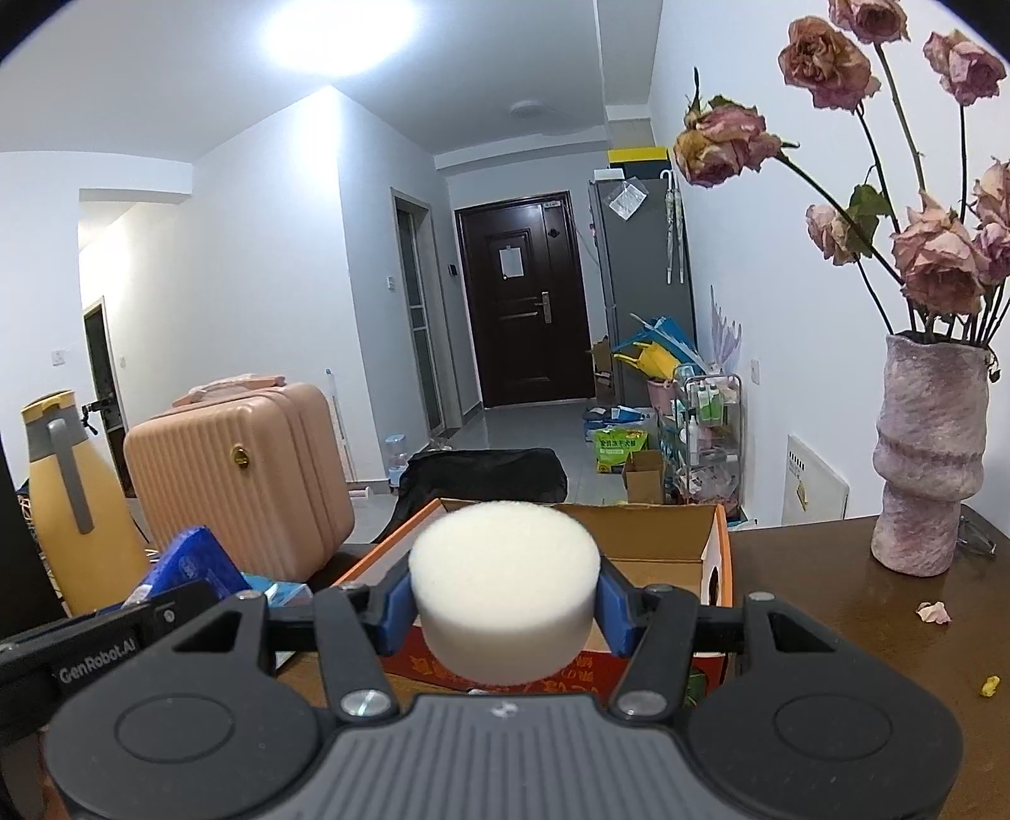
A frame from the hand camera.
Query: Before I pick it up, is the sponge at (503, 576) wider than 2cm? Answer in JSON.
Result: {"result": true}
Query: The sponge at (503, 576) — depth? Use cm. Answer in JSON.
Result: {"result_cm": 11.1}
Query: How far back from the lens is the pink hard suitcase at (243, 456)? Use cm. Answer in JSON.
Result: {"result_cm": 45.7}
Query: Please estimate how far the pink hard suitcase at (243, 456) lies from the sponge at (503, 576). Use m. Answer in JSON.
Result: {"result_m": 0.450}
